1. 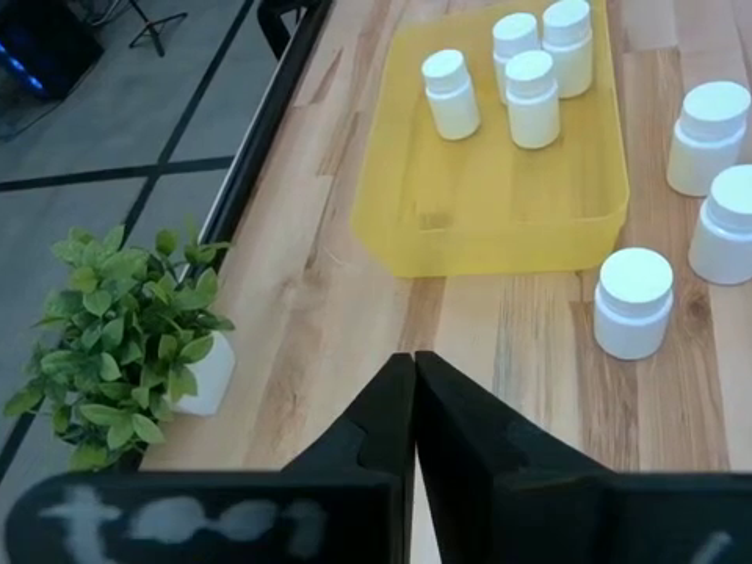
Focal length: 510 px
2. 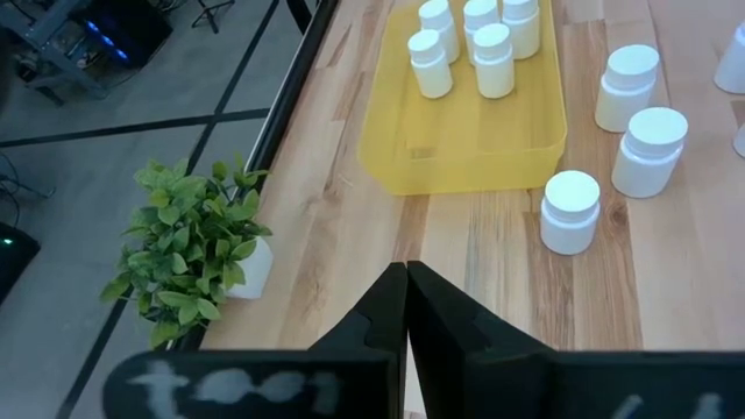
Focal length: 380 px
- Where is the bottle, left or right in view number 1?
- Right.
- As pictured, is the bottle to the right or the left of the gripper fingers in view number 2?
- Right.
